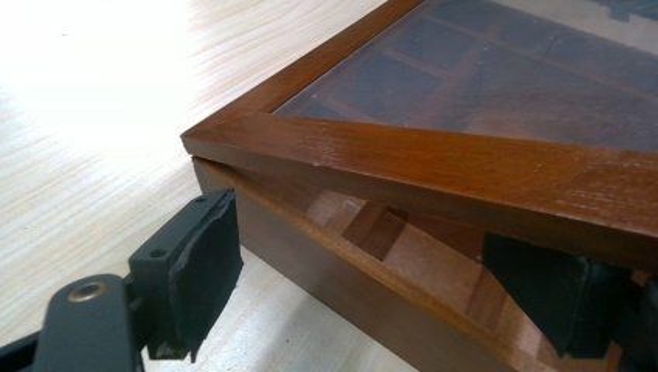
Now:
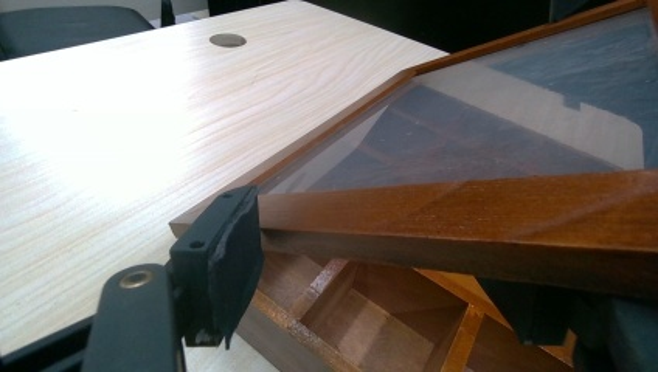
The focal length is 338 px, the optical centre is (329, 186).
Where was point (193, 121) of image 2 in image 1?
[196, 43]
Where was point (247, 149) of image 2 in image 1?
[259, 70]
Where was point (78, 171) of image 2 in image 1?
[74, 95]
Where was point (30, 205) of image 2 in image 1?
[25, 130]
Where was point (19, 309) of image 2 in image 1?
[26, 234]
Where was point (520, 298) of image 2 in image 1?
on the gripper
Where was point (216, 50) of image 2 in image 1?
out of view
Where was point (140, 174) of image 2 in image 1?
[143, 97]
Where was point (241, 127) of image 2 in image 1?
[250, 48]
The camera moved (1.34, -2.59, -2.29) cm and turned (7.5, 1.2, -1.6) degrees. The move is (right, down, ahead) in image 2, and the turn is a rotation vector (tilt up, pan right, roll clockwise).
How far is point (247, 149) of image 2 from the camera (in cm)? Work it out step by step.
Match in image 1: (259, 70)
Lens distortion: small
Without the rotation = (259, 70) rotated by (-7.5, -1.2, 1.6) degrees = (257, 115)
Disparity in y = 115 - 149 = -34 px
Pixels from centre = 115 - 186 = -71 px
Depth = (focal length × move down - pixels from centre × move ahead) / disparity = (338 × (-2.59) - (-71) × (-2.29)) / (-34) = (-875.42 - 162.59) / (-34) = -1038.01 / (-34) = 30.5 cm
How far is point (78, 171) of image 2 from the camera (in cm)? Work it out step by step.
Match in image 1: (74, 95)
Lens distortion: small
Without the rotation = (74, 95) rotated by (-7.5, -1.2, 1.6) degrees = (72, 133)
Disparity in y = 133 - 171 = -38 px
Pixels from centre = 133 - 186 = -53 px
Depth = (focal length × move down - pixels from centre × move ahead) / disparity = (338 × (-2.59) - (-53) × (-2.29)) / (-38) = (-875.42 - 121.37) / (-38) = -996.79 / (-38) = 26.2 cm
